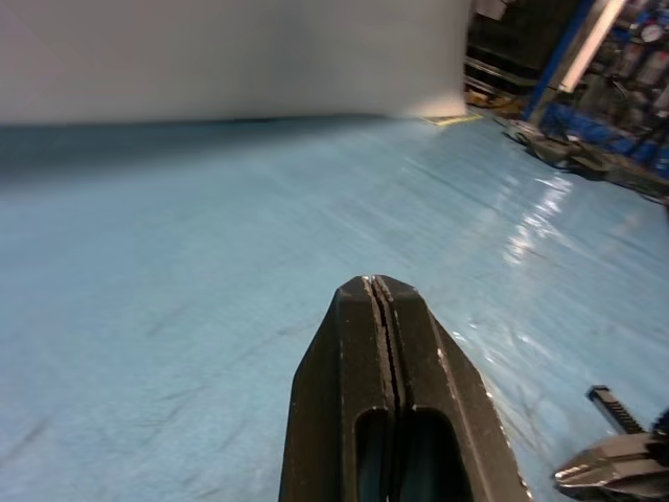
Give me the depth of pixel column 580, row 318. Round it. Answer: Around 0.42 m.
Camera-wise, pixel column 475, row 393 or pixel column 591, row 32, which is closer? Answer: Pixel column 475, row 393 is closer to the camera.
Which is closest to the camera between pixel column 364, row 398 and pixel column 49, row 480? Answer: Looks like pixel column 364, row 398.
Pixel column 76, row 470 is how far from the camera? Round it. Answer: Estimated at 0.19 m.
what depth is pixel column 397, row 231 at
Round it. Answer: Depth: 0.46 m.
